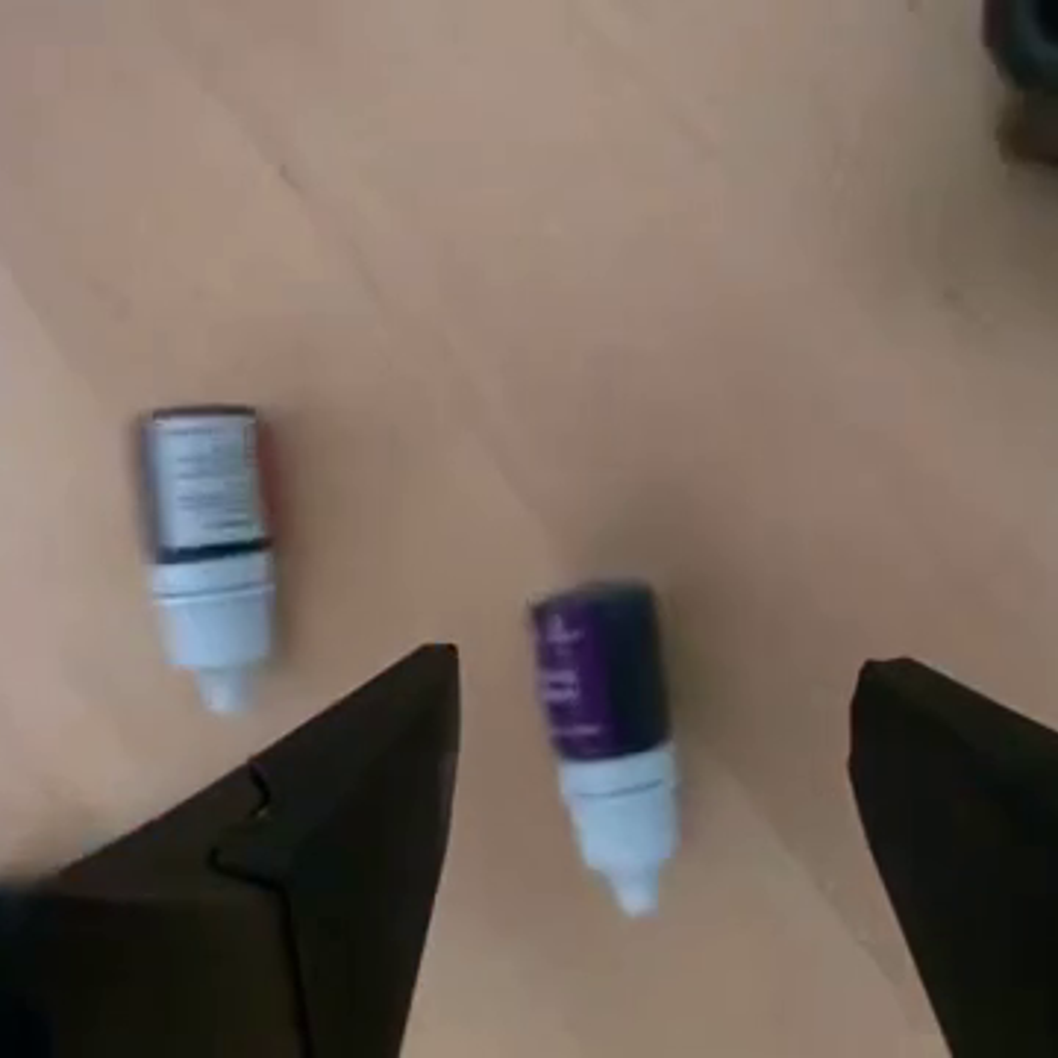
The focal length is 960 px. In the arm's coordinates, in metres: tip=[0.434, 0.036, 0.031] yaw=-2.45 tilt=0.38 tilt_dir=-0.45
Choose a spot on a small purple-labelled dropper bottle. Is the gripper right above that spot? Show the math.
Small purple-labelled dropper bottle: pixel (603, 715)
Going straight down, the gripper lands at: (681, 635)
Gap right in the picture: about -0.010 m
Gap up in the picture: about -0.010 m
Picture right, in the arm's axes = (cos(yaw), sin(yaw)) = (cos(-2.45), sin(-2.45)) = (-0.770, -0.638)
Picture up, in the arm's axes = (-sin(yaw), cos(yaw)) = (0.638, -0.770)
Move = gap right * picture right + gap up * picture up = -0.010 * (-0.770, -0.638) + (-0.010) * (0.638, -0.770) = (0.001, 0.014) m
Goal = tip + move = (0.434, 0.036) + (0.001, 0.014) = (0.435, 0.050) m
Length of the move = sqrt(0.001^2 + 0.014^2) = 0.014 m
Lined up (within 0.02 m)? 0.014 < 0.02, so yes
